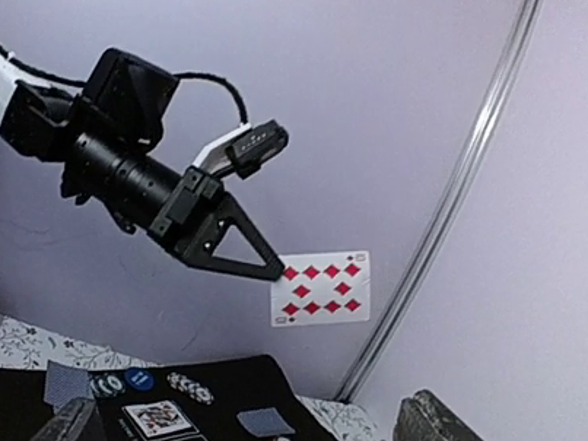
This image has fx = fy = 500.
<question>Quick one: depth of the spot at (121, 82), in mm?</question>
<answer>372 millimetres</answer>
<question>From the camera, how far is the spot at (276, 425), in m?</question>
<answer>0.773 metres</answer>
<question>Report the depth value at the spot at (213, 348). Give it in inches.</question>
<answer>35.4 inches</answer>
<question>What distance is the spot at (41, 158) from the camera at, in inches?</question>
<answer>15.2 inches</answer>
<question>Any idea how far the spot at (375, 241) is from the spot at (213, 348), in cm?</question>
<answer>35.9 centimetres</answer>
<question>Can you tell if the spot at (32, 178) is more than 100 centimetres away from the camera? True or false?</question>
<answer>false</answer>
